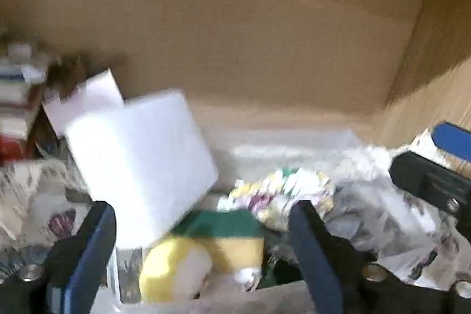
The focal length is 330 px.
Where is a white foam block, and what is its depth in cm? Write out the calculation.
Location: (144, 159)
Endpoints: (119, 108), (173, 225)
Size in the image = √((173 − 119)² + (225 − 108)²) = 129 px
True size ≈ 7.8 cm
Distance from the camera = focal length × true size ÷ size in the image = 330 × 7.8 ÷ 129 = 20.0 cm
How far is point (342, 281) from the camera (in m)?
0.07
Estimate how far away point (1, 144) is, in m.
0.25
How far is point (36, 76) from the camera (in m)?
0.24
